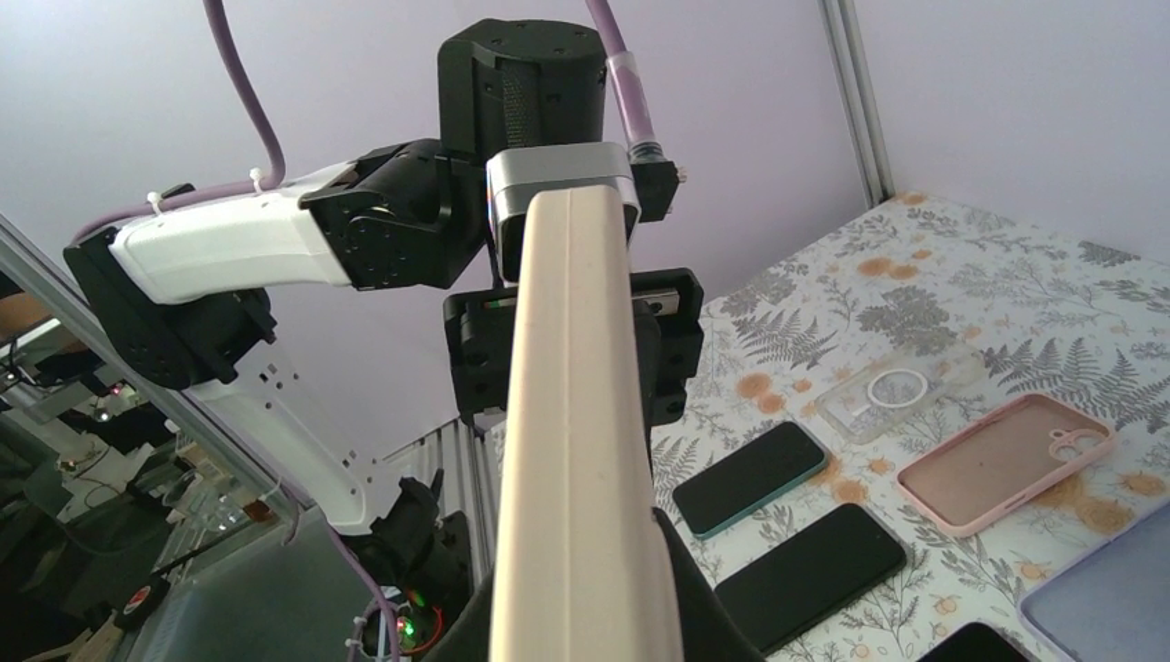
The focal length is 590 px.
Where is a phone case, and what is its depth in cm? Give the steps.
Pixel: (1034, 442)
Endpoints: (921, 510), (1081, 413)
Span in pixels = √((1081 - 921)² + (510 - 413)²) = 187 px
True span ≈ 15.6 cm
Distance from the camera = focal length × true span / span in pixels = 590 × 15.6 / 187 = 49.2 cm
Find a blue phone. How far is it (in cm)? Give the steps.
Pixel: (781, 458)
Endpoints: (683, 518), (812, 439)
Span in pixels = √((812 - 683)² + (518 - 439)²) = 151 px
True span ≈ 14.8 cm
Distance from the camera = focal length × true span / span in pixels = 590 × 14.8 / 151 = 57.8 cm
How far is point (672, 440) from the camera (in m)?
0.673
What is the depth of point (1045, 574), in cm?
40.7
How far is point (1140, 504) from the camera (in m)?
0.415
